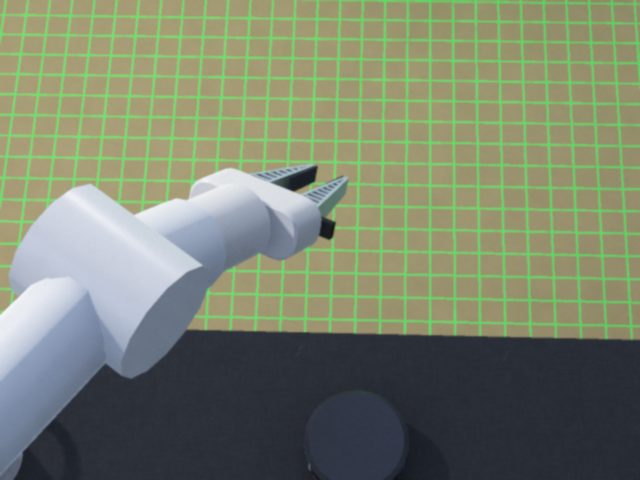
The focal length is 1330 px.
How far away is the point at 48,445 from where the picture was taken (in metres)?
1.110

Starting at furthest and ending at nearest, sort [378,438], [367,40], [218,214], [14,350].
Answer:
[367,40] → [378,438] → [218,214] → [14,350]

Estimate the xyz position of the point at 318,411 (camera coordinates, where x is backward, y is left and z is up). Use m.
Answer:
(-1.079, 0.001, -0.140)

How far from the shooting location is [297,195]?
0.832 m

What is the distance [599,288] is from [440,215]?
0.271 meters

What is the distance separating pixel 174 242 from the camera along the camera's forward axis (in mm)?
727

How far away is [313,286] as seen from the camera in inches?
81.03

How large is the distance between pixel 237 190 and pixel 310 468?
35.0cm

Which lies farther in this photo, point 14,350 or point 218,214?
point 218,214

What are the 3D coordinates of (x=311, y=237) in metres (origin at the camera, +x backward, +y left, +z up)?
(-0.826, 0.005, 0.002)

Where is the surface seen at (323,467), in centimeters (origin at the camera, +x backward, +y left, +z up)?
(-106.1, -0.3, -18.2)

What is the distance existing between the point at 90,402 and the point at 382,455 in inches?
10.01

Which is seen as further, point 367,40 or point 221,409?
point 367,40

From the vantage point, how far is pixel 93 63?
2220 millimetres

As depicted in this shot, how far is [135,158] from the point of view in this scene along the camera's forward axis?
84.68 inches

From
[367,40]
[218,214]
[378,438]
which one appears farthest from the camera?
[367,40]

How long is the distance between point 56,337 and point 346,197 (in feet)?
4.791

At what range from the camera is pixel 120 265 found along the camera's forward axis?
2.241ft

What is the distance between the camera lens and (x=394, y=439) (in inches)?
42.06

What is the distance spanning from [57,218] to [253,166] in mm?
1450

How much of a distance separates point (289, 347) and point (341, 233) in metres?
0.961

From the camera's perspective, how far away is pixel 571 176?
2.118 m
